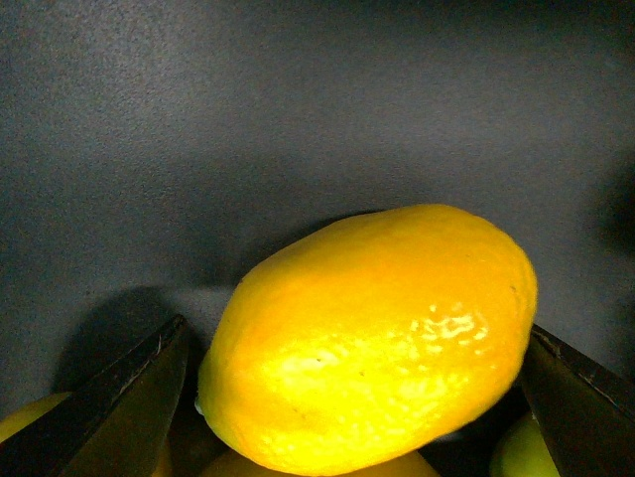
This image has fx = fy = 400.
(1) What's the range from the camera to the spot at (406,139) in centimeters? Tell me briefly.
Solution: 11 cm or so.
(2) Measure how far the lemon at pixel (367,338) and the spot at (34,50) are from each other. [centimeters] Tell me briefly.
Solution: It's about 11 cm.
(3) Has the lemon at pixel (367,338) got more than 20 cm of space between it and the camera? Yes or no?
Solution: No
